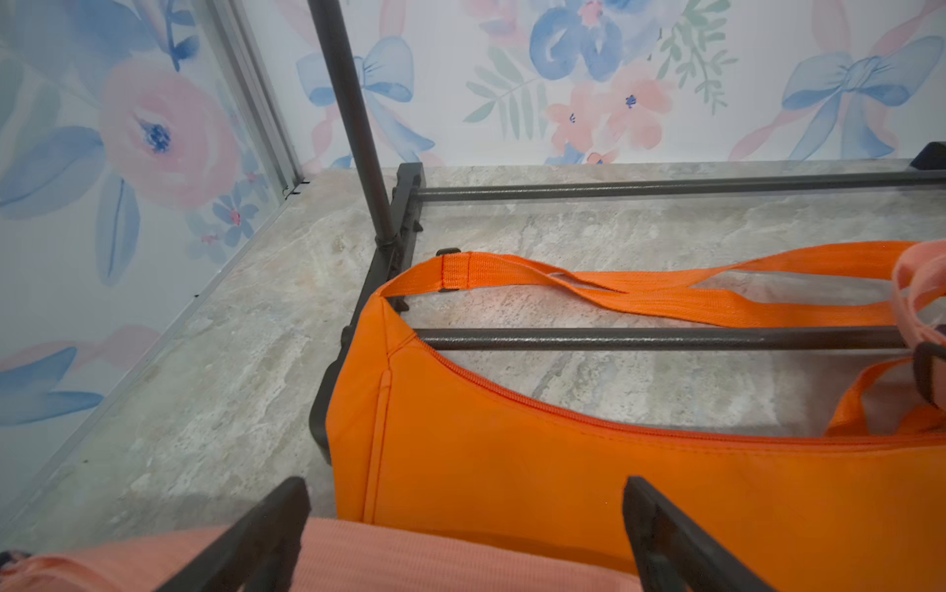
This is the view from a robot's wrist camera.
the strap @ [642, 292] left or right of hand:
right
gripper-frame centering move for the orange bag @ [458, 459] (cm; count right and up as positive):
[-0.4, -3.8]
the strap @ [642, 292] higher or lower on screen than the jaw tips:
higher
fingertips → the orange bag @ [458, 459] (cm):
5.6
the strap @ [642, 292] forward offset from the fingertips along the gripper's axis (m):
0.147
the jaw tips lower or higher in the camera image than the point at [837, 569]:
higher
